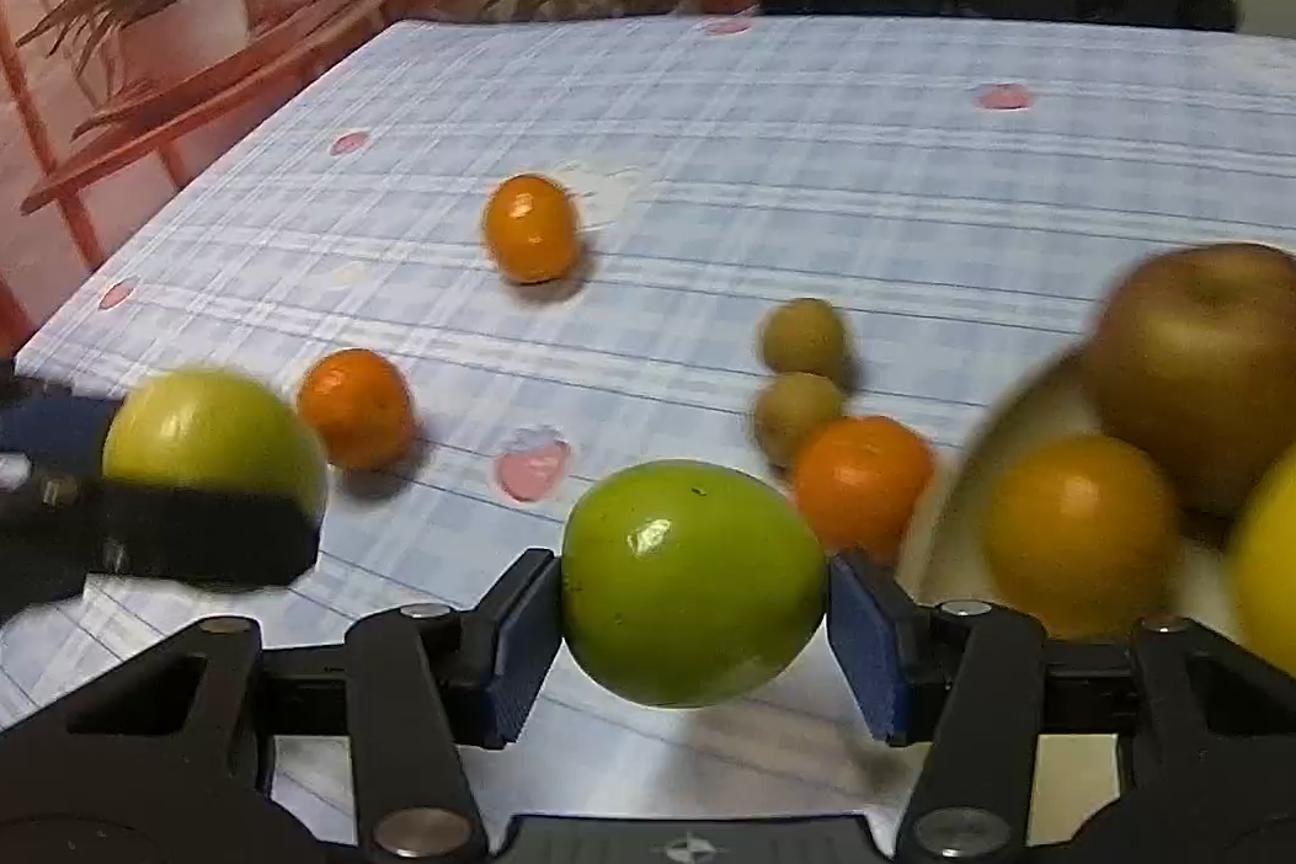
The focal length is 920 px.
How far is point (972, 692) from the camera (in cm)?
7.8
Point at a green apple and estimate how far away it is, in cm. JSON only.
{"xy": [694, 598], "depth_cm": 12.9}
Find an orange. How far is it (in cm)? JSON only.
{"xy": [1080, 540], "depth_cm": 16.4}
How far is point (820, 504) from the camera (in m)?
0.21
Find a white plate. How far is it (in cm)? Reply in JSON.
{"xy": [956, 479], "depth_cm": 20.4}
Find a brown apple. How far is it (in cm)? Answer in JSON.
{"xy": [1215, 368], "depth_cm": 16.5}
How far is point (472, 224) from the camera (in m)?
0.39
